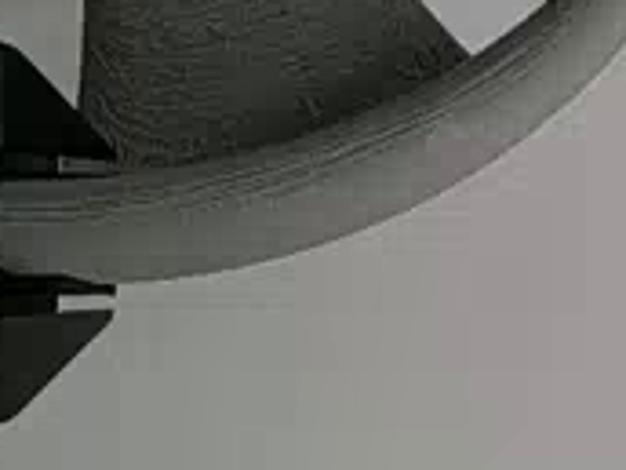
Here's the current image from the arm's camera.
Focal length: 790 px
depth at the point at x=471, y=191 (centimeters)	34.2
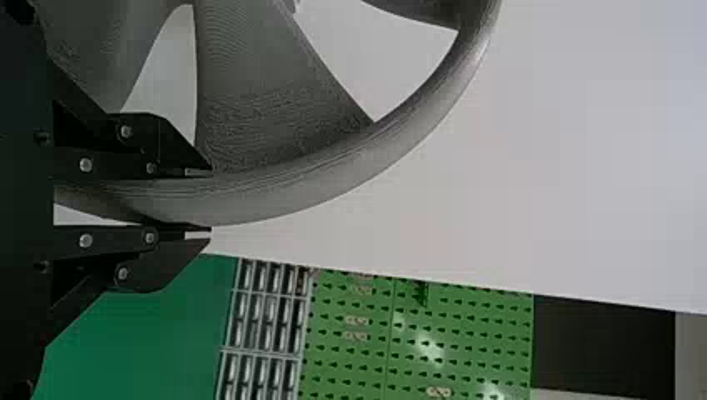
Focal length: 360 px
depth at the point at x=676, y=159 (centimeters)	40.1
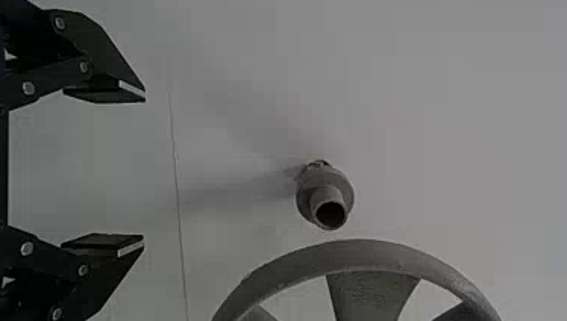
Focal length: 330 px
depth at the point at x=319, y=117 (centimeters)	42.9
